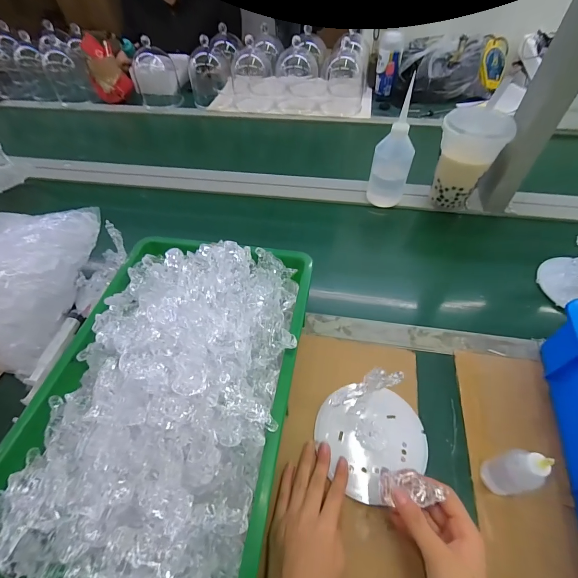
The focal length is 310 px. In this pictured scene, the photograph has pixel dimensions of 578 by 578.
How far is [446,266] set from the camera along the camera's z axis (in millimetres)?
858

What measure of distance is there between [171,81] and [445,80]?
0.833m

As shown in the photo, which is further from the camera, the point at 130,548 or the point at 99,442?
the point at 99,442

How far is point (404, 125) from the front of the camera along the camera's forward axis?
1.808 ft

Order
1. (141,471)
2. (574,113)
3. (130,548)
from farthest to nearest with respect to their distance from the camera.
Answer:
(574,113)
(141,471)
(130,548)

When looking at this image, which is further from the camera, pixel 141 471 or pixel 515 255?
pixel 515 255

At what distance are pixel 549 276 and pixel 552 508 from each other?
35.6cm

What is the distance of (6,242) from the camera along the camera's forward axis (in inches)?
16.16

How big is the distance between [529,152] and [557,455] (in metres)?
0.479

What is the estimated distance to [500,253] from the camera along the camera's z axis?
0.719 m

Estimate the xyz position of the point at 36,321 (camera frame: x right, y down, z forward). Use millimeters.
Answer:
(-354, 46, 438)

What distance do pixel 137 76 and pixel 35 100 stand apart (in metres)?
0.407

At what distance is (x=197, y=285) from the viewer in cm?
37.7

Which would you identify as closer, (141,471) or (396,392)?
(141,471)

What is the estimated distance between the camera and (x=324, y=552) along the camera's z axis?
0.289 meters

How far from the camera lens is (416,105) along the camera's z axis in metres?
0.940

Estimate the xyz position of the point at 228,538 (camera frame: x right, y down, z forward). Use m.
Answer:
(-0.059, 0.241, 0.302)

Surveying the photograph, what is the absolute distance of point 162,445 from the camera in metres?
0.306

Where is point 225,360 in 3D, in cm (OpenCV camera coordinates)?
(-7.0, 7.9, 34.6)

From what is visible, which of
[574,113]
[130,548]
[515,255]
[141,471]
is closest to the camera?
[130,548]

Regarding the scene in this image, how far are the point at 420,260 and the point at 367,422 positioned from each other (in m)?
0.639

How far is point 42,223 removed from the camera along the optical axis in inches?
17.40

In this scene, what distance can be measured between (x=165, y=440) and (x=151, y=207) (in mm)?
701
